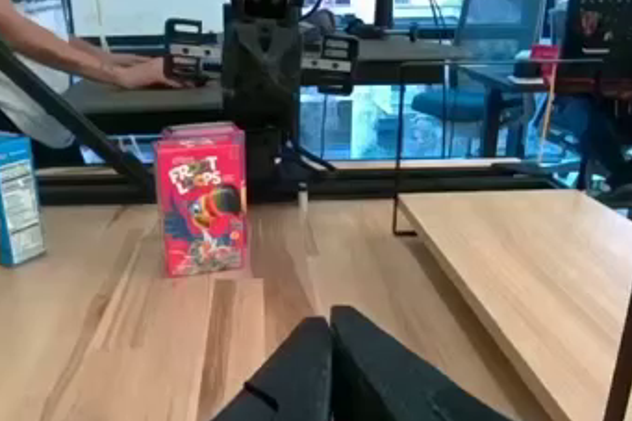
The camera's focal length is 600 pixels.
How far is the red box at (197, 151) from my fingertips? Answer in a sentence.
The fingertips are 45.0 cm from the red box at (197, 151).
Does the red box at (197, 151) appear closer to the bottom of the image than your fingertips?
No.
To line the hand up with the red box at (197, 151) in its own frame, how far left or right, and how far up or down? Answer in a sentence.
The sideways and vertical offset from the gripper's axis to the red box at (197, 151) is 7.7 cm left and 7.1 cm down.
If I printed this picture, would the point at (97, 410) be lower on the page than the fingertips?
Yes.
